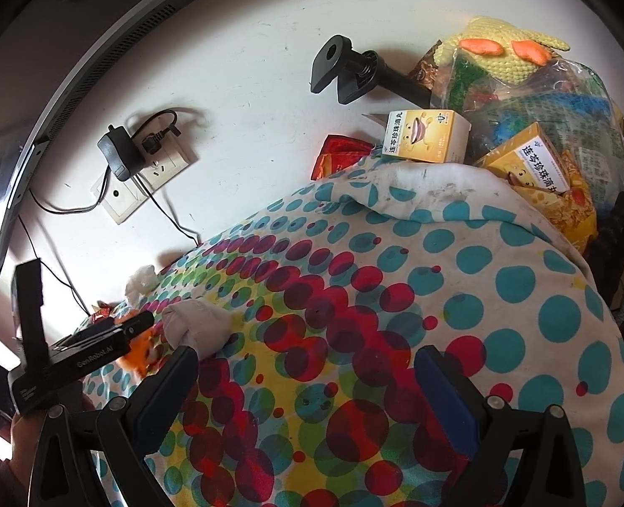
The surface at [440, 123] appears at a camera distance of 182 millimeters.
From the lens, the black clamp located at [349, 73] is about 250 millimeters away.
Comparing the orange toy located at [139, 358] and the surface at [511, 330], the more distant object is the orange toy located at [139, 358].
